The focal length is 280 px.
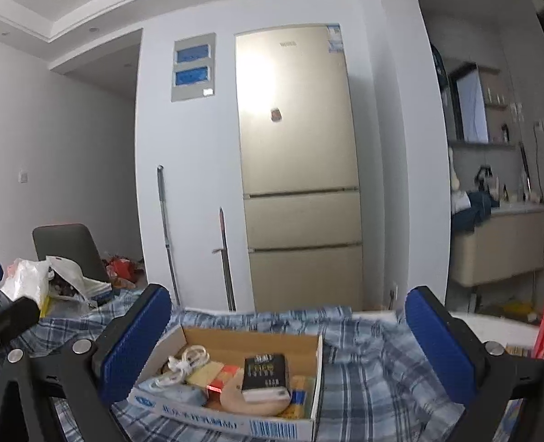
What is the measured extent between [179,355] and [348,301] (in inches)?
38.94

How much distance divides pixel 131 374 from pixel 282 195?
1.17m

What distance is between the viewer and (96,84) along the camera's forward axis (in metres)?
2.65

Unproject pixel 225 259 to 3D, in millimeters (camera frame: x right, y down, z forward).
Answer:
(-251, 209, 1489)

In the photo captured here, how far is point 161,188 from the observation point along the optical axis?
1814mm

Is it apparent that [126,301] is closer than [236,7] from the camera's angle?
Yes

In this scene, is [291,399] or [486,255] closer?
[291,399]

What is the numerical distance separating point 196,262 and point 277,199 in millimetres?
907

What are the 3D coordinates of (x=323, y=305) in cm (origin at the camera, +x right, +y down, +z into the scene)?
(23.7, 39.9, 125.8)

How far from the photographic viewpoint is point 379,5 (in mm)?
1121

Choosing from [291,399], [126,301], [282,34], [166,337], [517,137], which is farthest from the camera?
[517,137]

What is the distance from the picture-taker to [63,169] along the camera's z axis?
233.9cm

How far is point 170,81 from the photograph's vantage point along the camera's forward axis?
5.654 ft

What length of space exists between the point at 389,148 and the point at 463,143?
59.3 centimetres

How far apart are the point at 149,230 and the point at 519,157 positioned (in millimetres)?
2787

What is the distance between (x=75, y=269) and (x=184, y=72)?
1.62 metres

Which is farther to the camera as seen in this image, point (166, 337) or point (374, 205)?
point (374, 205)

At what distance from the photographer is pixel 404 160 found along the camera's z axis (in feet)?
4.05

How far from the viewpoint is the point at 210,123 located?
1723 millimetres

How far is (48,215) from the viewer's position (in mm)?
2137

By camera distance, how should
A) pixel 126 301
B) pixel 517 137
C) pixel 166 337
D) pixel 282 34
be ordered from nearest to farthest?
pixel 166 337
pixel 126 301
pixel 282 34
pixel 517 137

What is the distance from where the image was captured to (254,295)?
4.269 feet

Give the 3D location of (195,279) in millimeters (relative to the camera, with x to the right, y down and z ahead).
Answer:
(-532, 407, 1871)
